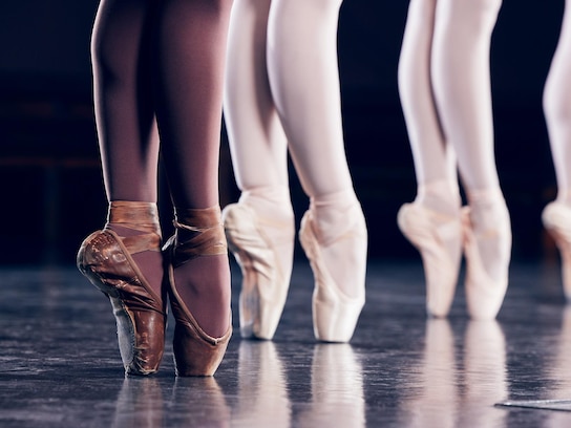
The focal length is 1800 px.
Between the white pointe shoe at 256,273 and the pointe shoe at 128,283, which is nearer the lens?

the pointe shoe

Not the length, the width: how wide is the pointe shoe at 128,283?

0.08 m

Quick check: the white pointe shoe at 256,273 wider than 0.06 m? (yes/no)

yes

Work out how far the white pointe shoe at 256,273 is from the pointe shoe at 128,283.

0.59 m

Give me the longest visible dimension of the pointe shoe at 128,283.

0.21 m

